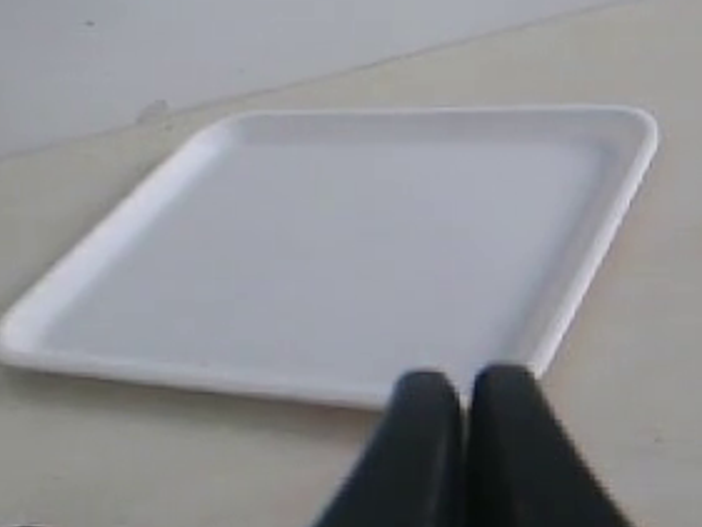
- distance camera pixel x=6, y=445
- 506 mm
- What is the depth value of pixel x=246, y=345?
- 506 mm
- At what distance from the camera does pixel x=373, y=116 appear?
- 621 mm
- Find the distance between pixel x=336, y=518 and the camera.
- 90 mm
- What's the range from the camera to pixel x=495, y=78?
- 637 mm
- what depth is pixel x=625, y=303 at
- 456 mm
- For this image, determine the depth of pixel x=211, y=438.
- 469 mm
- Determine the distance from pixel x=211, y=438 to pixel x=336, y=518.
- 385 mm
